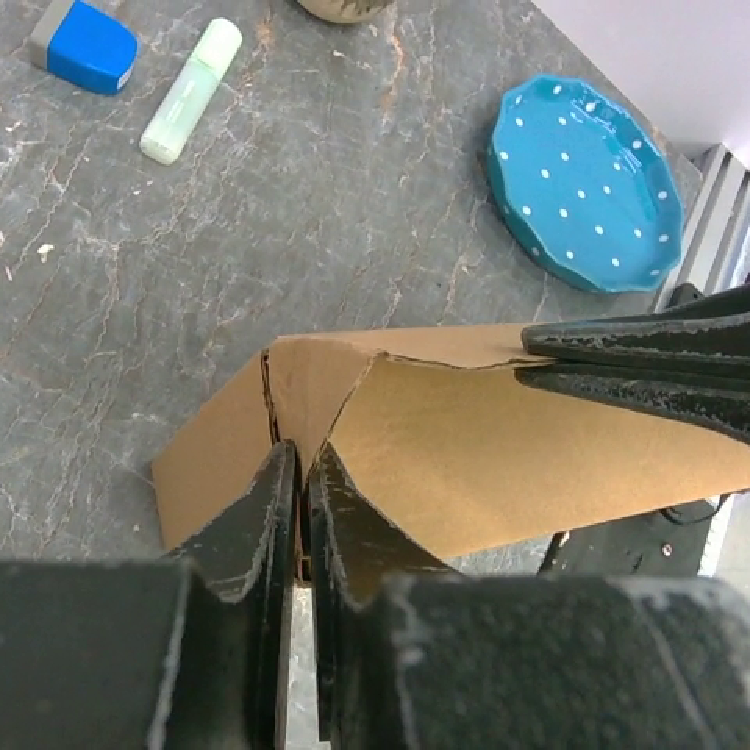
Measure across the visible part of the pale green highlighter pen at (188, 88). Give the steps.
Physical size ≈ 2.4 cm
Opposite edges: (175, 81), (210, 100)
Size in the image = √((210 - 175)² + (100 - 81)²) = 40 px
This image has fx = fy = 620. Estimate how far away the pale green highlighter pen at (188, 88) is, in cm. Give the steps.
Distance from the camera = focal length · physical size / size in the image = 620 · 2.4 / 40 = 37.2 cm
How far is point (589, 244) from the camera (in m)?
0.485
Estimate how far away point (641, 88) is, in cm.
60.4
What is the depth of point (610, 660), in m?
0.031
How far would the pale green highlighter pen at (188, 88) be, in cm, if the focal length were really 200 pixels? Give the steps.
Distance from the camera = focal length · physical size / size in the image = 200 · 2.4 / 40 = 12.0 cm
